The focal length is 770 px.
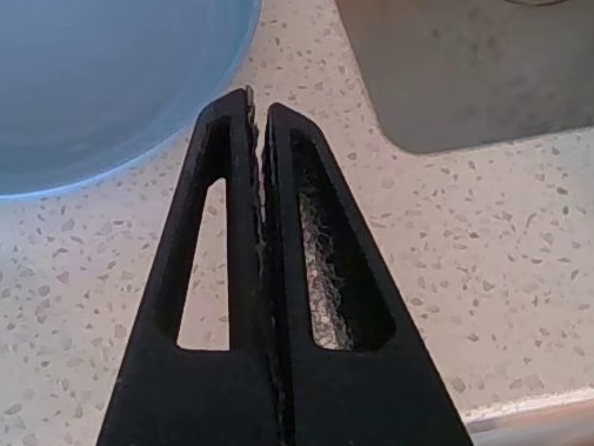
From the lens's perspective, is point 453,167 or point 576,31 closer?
point 453,167

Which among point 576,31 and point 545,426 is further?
point 576,31

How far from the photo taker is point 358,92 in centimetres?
32.8

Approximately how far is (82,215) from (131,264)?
1.10 inches

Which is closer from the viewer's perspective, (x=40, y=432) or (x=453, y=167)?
(x=40, y=432)

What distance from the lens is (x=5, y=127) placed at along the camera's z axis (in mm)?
298

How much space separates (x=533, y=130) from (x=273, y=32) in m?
0.323

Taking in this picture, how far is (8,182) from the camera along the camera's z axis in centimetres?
27.3

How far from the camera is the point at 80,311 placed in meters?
0.274

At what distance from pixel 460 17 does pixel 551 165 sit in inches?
13.77

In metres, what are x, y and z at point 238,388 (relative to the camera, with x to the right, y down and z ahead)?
(-0.007, 0.018, 0.086)

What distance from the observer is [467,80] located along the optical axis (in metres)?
0.612

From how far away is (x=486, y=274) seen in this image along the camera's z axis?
30.0 centimetres

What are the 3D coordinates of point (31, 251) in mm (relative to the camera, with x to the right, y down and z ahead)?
(-102, 11, 281)

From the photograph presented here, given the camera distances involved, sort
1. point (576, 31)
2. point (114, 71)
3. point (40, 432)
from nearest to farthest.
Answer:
point (40, 432)
point (114, 71)
point (576, 31)

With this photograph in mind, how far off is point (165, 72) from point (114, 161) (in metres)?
0.056

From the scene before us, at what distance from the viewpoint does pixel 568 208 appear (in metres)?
0.315

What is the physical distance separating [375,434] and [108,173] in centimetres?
20.2

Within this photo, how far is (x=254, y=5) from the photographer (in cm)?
30.5

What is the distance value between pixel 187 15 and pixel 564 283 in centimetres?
18.5

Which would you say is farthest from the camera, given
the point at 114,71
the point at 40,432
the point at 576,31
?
the point at 576,31

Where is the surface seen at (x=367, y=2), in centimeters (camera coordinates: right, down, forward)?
(5.6, -18.2, 63.4)

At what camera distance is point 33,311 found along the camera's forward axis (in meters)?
0.272
